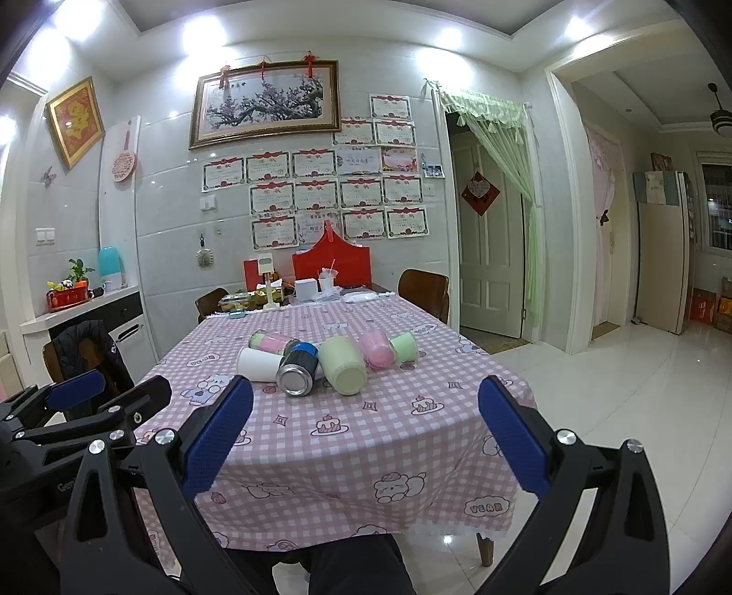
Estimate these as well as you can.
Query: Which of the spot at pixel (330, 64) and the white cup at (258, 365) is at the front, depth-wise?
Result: white cup at (258, 365)
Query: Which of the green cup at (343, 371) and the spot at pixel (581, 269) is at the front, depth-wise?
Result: green cup at (343, 371)
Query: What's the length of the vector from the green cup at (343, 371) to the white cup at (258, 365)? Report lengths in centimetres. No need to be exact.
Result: 18
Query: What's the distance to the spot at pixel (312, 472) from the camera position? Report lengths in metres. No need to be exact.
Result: 0.32
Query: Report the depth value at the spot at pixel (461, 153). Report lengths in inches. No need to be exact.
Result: 95
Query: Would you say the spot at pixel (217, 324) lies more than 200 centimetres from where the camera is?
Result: No.
